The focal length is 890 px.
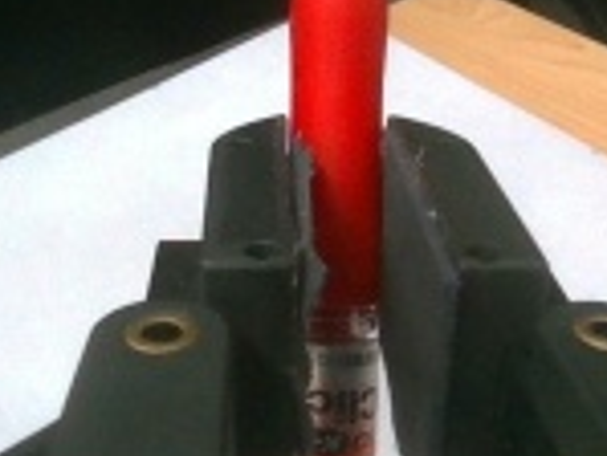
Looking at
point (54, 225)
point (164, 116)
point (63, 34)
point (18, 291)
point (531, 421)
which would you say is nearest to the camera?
point (531, 421)

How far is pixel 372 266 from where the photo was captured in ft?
0.320

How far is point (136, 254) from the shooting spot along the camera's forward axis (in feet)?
1.288

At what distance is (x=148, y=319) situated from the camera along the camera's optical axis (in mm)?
72

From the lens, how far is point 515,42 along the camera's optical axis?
518 mm

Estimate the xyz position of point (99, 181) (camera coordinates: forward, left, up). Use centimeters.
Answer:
(43.4, 10.1, 2.3)

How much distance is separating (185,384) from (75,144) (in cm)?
41.4

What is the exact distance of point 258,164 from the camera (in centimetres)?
9.0

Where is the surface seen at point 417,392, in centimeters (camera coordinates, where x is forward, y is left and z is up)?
(8.6, -1.1, -1.5)

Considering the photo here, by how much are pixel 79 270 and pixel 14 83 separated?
0.720 meters

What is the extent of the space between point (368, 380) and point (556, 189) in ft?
1.029

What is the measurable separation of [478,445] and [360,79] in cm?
3.8

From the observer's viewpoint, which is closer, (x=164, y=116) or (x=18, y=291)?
(x=18, y=291)

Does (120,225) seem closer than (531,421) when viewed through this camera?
No

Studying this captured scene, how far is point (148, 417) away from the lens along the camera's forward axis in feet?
0.202

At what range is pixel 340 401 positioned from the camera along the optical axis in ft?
0.323

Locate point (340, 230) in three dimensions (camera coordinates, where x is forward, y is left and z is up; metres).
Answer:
(0.096, -0.004, 0.000)

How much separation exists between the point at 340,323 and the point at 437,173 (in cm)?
2.0

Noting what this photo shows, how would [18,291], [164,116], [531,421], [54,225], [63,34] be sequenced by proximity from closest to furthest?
[531,421], [18,291], [54,225], [164,116], [63,34]

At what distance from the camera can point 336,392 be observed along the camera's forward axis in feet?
0.322

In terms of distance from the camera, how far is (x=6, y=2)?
3.227ft

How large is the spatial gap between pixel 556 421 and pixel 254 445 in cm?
2.7
